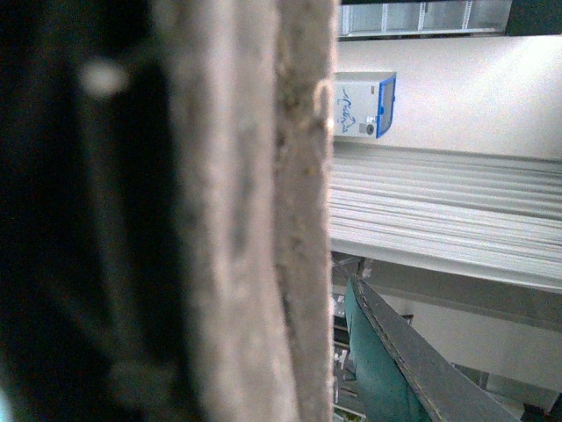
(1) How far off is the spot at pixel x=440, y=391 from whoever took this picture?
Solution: 6.2 cm
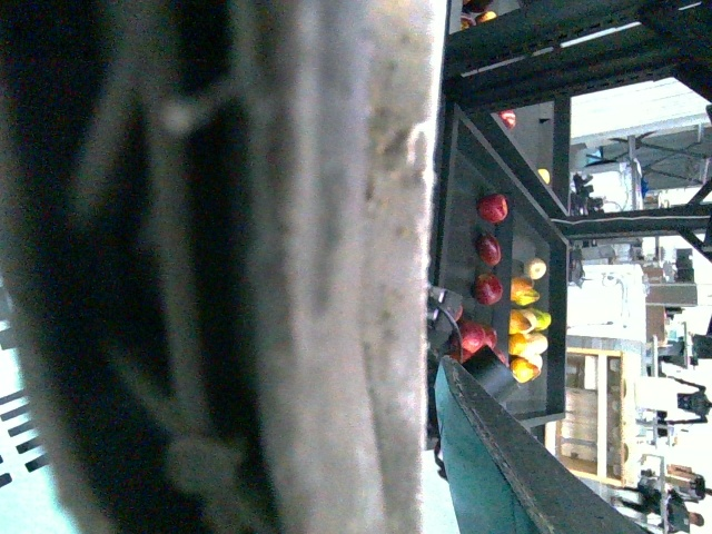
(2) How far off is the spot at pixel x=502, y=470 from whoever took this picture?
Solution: 6.7 cm
